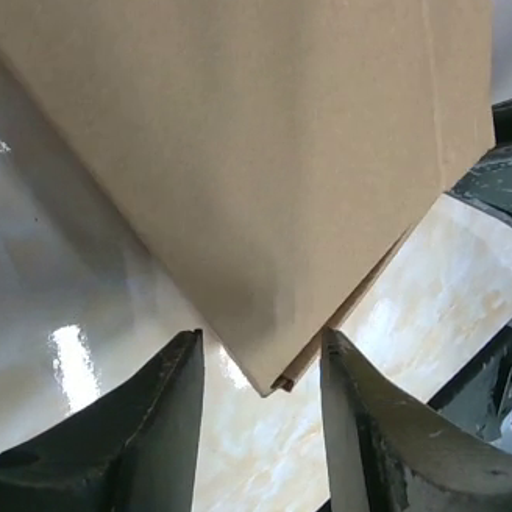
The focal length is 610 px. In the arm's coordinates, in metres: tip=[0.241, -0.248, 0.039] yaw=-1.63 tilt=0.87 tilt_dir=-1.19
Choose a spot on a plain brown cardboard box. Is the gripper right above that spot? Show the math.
Plain brown cardboard box: pixel (259, 64)
Spot straight below the gripper: (250, 340)
Gap right in the picture ≈ 0.000 m
Gap up in the picture ≈ 0.066 m
Picture right, in the arm's axes = (cos(yaw), sin(yaw)) = (cos(-1.63), sin(-1.63)) = (-0.059, -0.998)
Picture up, in the arm's axes = (-sin(yaw), cos(yaw)) = (0.998, -0.059)
Move = gap right · picture right + gap up · picture up = 0.000 · (-0.059, -0.998) + 0.066 · (0.998, -0.059) = (0.066, -0.004) m
Goal = tip + move = (0.241, -0.248) + (0.066, -0.004) = (0.307, -0.252) m
Length of the move = √(0.066² + (-0.004)²) = 0.066 m
Lined up (within 0.02 m)? 0.066 ≥ 0.02, so no
